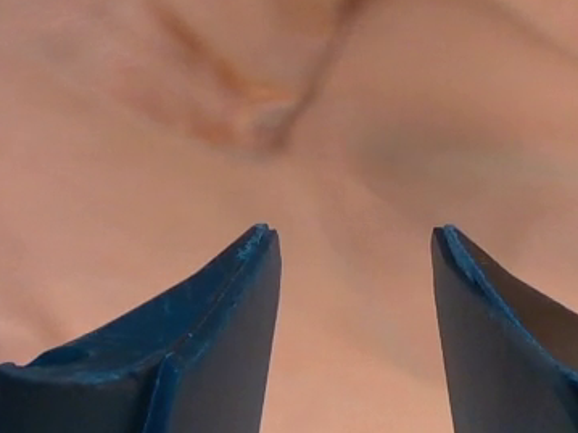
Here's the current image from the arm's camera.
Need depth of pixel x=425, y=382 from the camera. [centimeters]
The camera is separated from pixel x=425, y=382 by 21.9 centimeters.
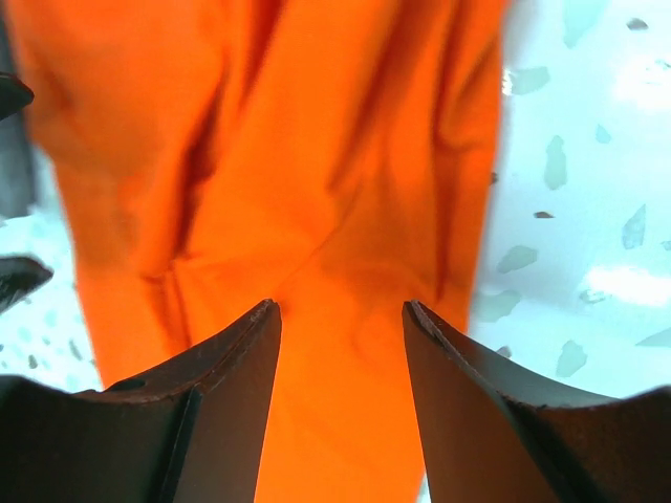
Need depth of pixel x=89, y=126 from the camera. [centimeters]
The camera is separated from pixel x=89, y=126 by 20.5 centimeters.
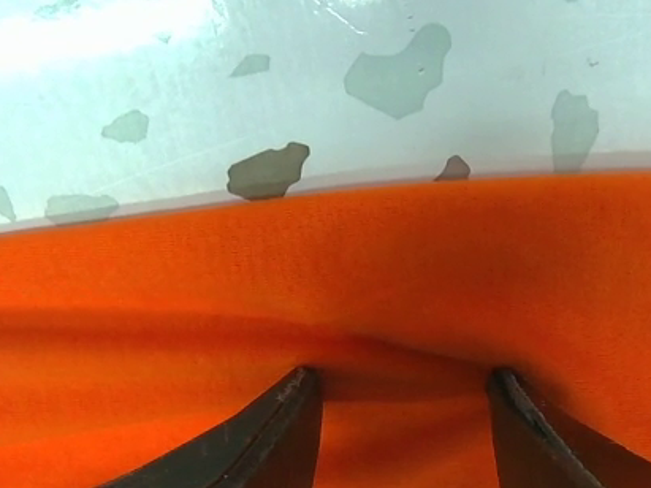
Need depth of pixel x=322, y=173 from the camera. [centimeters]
The camera is separated from pixel x=322, y=173 by 13.5 centimeters.
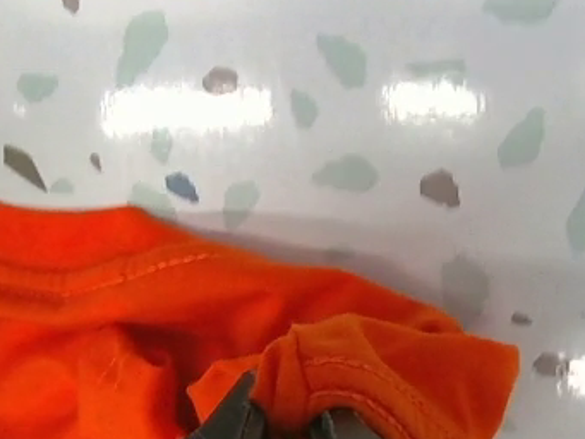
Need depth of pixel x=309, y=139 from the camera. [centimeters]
The camera is separated from pixel x=309, y=139 by 18.5 centimeters.
